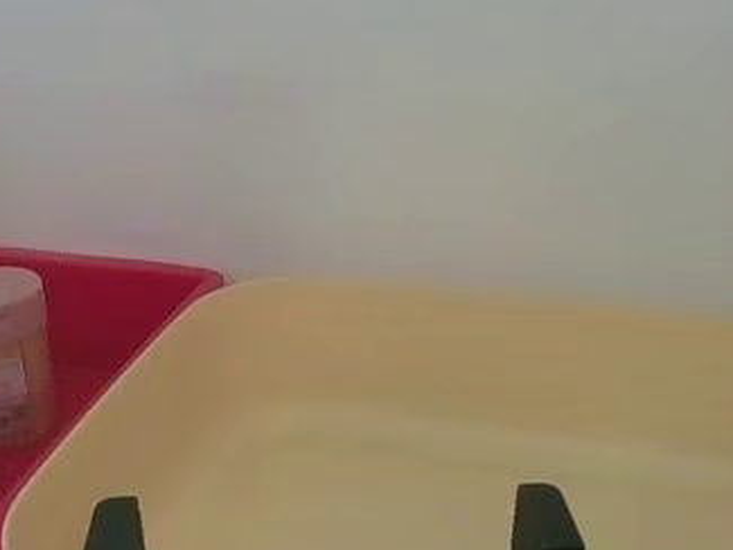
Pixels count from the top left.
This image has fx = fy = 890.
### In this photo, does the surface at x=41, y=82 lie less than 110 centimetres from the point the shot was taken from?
yes

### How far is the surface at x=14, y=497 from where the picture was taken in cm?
around 28.0 centimetres

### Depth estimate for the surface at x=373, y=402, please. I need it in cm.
around 45.2 centimetres

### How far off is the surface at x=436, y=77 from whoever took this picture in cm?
around 40.8 centimetres

